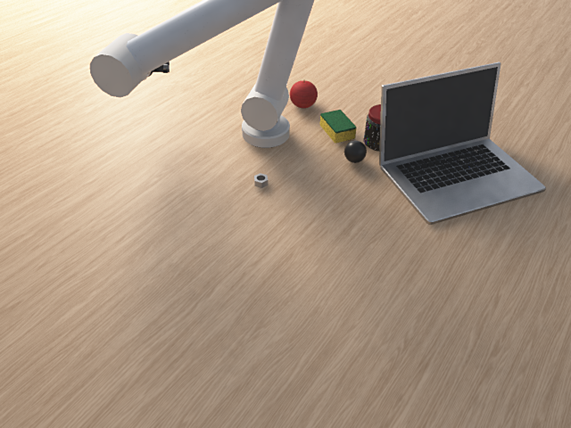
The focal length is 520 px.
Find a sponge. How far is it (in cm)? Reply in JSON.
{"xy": [337, 126], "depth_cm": 138.1}
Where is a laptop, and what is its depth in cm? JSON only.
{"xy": [448, 144], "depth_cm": 135.0}
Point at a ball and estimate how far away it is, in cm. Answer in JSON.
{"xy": [355, 152], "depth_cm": 128.6}
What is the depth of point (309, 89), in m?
1.463
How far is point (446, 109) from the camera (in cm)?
129.3
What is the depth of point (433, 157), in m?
1.327
